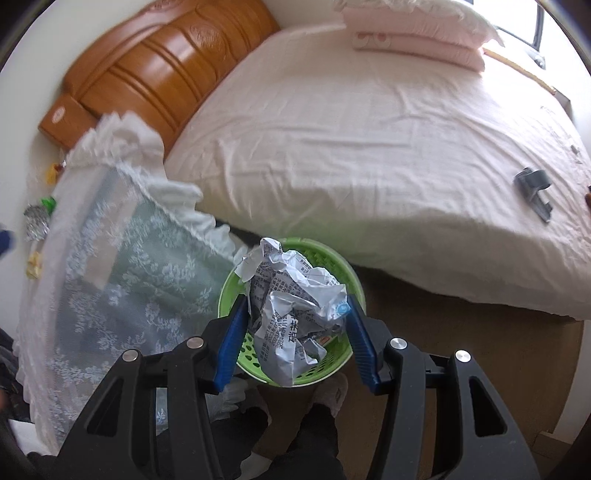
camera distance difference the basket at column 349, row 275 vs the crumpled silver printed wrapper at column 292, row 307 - 11.3 inches
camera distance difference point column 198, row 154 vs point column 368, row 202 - 8.0 inches
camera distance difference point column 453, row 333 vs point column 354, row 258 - 7.5 inches
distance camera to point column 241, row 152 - 23.3 inches
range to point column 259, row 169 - 21.7 inches
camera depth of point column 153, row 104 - 23.1 inches
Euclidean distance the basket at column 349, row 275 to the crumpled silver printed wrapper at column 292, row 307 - 11.9 inches
